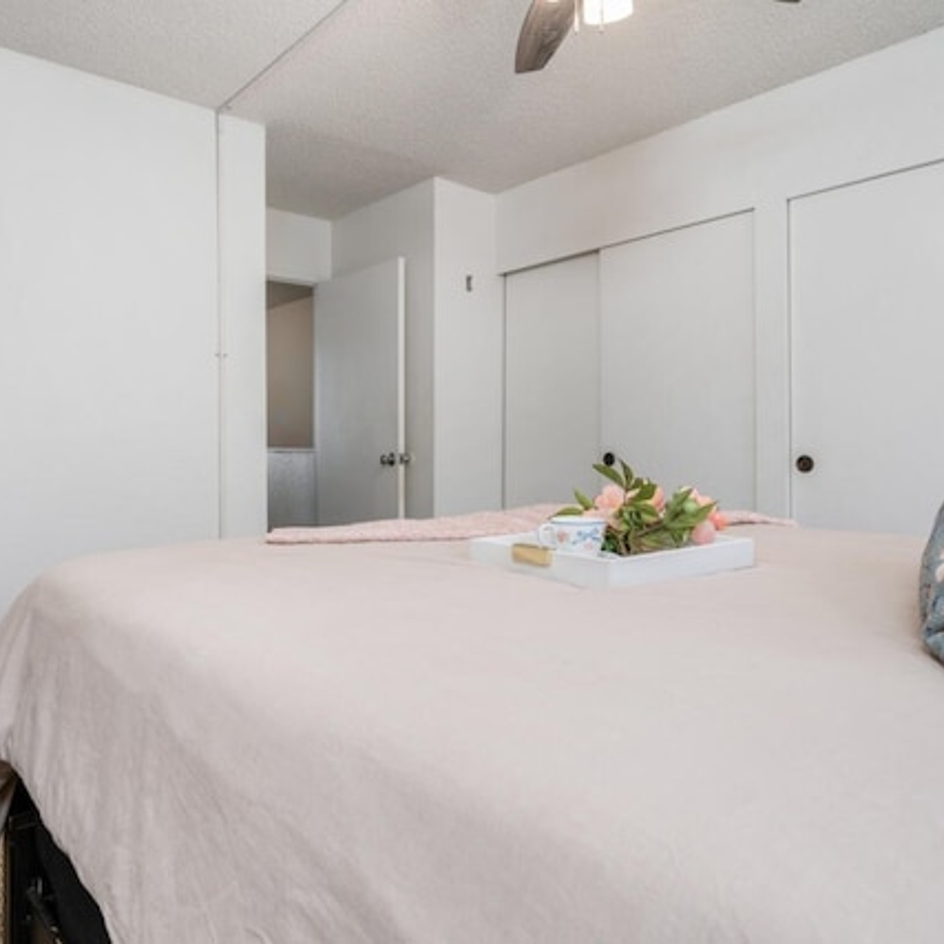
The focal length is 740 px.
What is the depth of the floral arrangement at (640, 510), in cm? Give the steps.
Edges: (575, 491), (707, 544)
Actual span ≈ 22.7 cm
Span in pixels = √((707 - 575)² + (544 - 491)²) = 142 px
Depth = focal length × actual span / span in pixels = 740 × 22.7 / 142 = 118.3 cm
